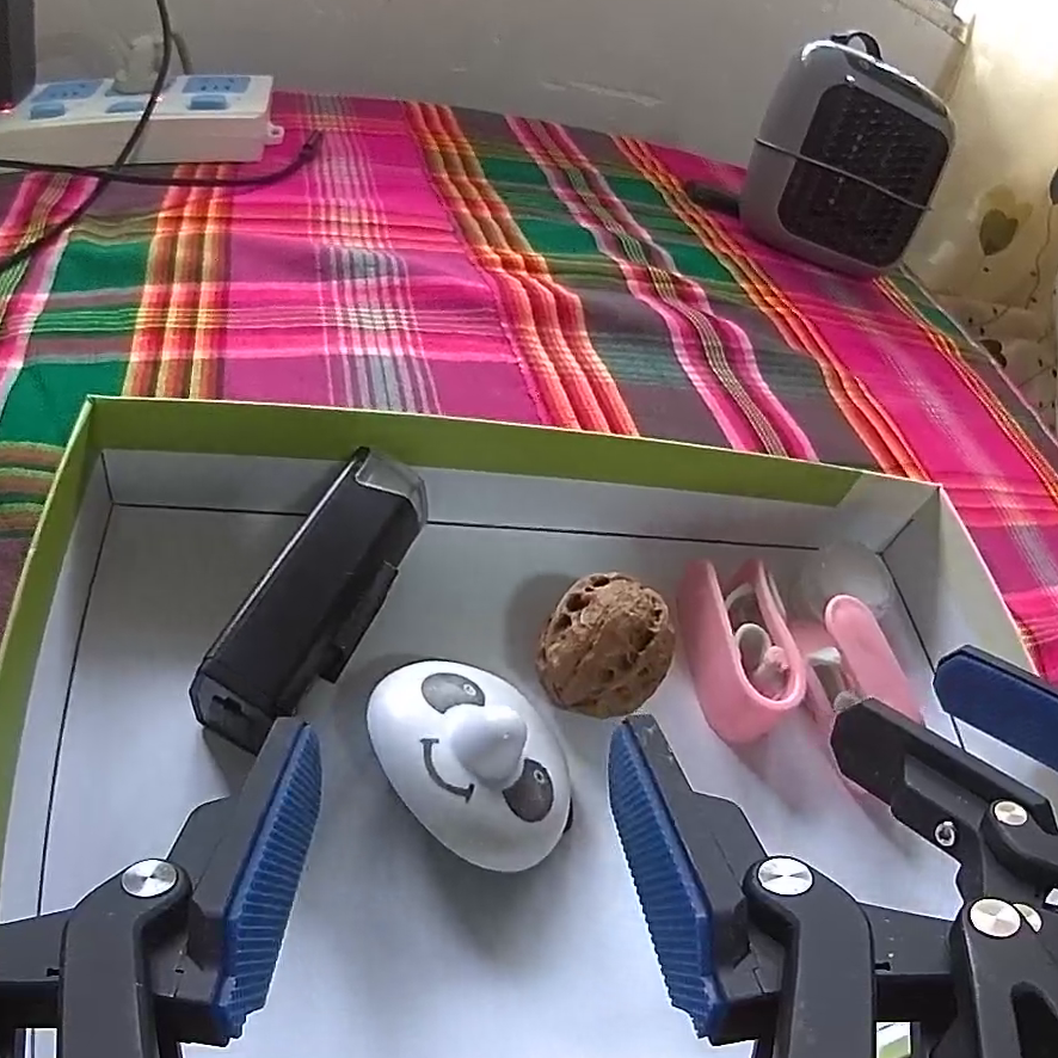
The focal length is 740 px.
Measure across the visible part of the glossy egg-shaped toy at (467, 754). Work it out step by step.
Physical size: about 4.5 cm
Edge pixels: (394, 670), (551, 852)
Size in pixels = sqrt((551 - 394)^2 + (852 - 670)^2) = 240 px
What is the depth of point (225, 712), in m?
0.126
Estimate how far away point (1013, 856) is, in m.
0.088
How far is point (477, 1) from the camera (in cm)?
42.3
